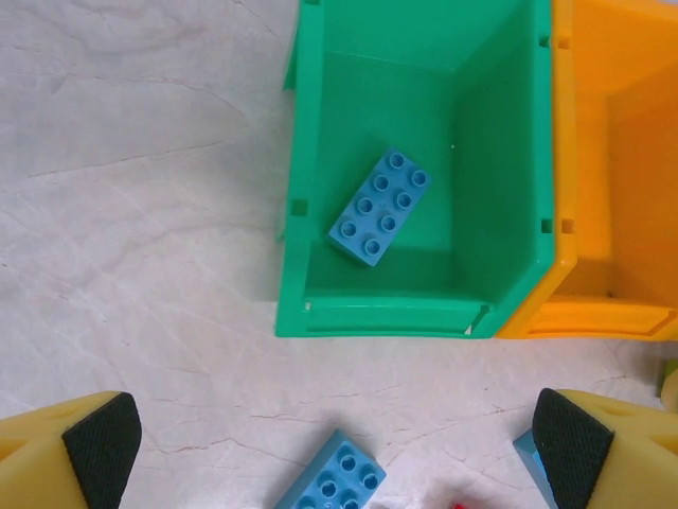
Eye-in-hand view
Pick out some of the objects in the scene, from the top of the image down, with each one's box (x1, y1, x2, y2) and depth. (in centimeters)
1. green plastic bin: [276, 0, 554, 338]; 26.6 cm
2. orange plastic bin: [500, 0, 678, 340]; 27.8 cm
3. blue toy brick: [329, 148, 431, 266]; 23.0 cm
4. blue toy brick: [274, 429, 386, 509]; 21.8 cm

